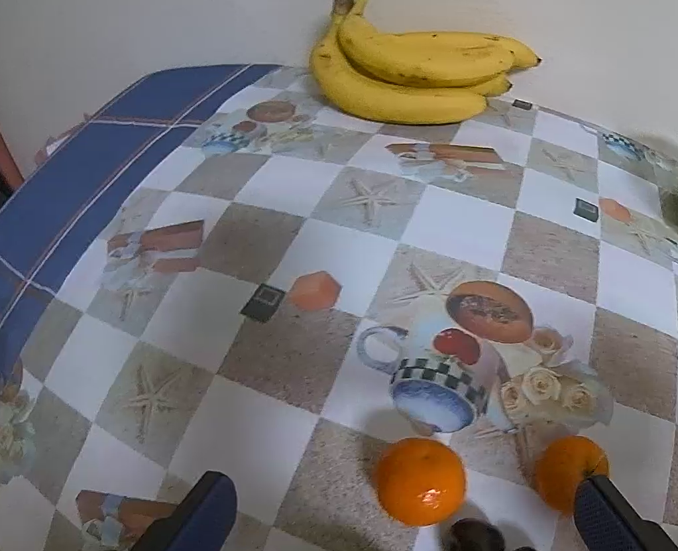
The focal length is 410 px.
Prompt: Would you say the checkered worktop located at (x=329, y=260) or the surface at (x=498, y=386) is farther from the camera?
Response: checkered worktop located at (x=329, y=260)

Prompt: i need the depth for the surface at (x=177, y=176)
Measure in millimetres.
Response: 343

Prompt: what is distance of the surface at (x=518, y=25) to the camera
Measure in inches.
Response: 13.0

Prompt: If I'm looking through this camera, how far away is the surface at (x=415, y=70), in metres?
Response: 0.322

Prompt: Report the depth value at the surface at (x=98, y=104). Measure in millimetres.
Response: 652

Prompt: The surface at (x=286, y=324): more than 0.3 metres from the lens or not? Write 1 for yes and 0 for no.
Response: 0

